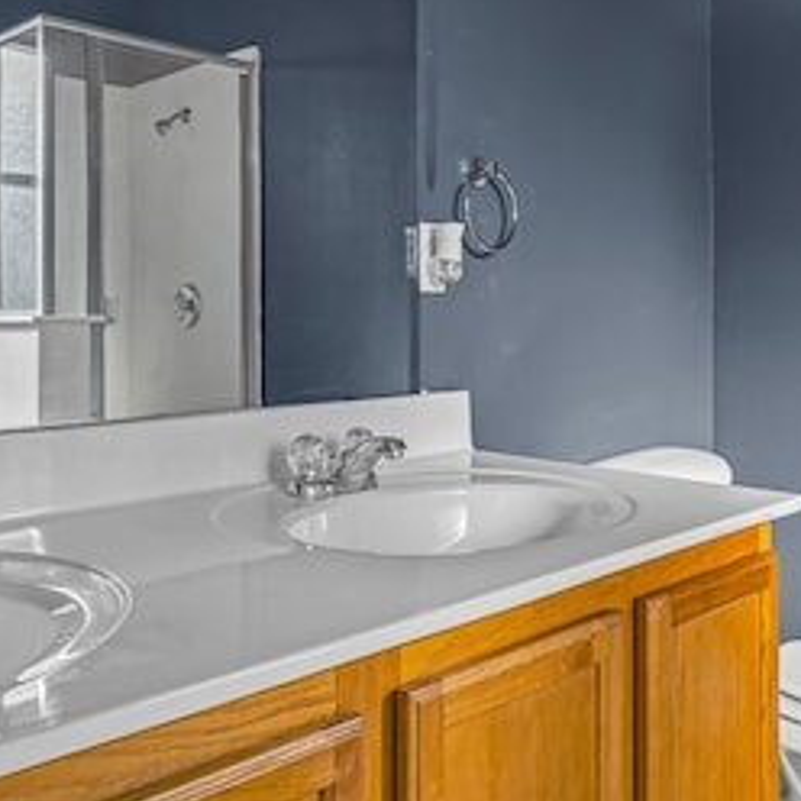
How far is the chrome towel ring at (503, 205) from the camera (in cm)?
194.0
